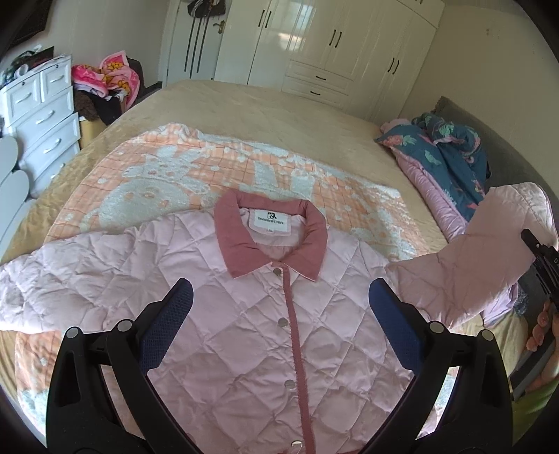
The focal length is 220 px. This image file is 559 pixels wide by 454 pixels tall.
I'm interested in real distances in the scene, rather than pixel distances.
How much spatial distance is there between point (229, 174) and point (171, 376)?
1.558 feet

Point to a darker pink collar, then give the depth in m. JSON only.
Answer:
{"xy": [236, 250], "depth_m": 0.364}

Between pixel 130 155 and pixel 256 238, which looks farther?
pixel 130 155

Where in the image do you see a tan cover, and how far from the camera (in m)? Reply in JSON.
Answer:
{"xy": [280, 112], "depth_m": 1.042}

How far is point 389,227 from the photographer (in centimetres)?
58.9

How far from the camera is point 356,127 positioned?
1297mm

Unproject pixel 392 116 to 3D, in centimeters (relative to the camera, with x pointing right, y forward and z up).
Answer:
(151.6, 235.4, 142.1)

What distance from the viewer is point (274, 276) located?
363 mm

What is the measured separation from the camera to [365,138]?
3.897 feet

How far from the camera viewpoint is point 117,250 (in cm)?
28.1

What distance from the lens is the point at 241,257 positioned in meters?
0.360

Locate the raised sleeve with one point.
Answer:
[482, 244]

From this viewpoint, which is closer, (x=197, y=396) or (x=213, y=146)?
(x=197, y=396)

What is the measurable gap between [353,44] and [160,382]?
2859 millimetres

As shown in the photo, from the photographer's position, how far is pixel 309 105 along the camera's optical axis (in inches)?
52.85

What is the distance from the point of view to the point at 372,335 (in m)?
0.318

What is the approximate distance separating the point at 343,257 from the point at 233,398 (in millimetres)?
330

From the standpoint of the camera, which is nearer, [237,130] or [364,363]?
[364,363]

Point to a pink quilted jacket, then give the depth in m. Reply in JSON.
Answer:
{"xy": [252, 314], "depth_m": 0.305}

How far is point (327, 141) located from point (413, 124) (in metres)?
0.893

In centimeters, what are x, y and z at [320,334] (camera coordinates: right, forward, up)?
(6.7, 31.0, -18.1)
